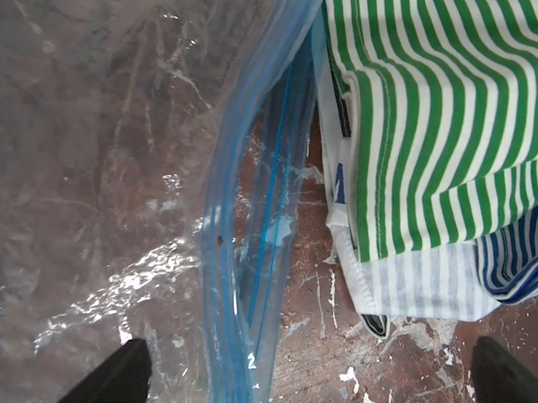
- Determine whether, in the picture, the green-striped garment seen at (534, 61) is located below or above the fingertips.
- above
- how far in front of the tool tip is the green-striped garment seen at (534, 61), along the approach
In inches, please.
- 3.7 in
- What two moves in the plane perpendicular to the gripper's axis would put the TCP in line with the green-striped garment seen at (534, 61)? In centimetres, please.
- right: 10.3 cm and up: 5.7 cm
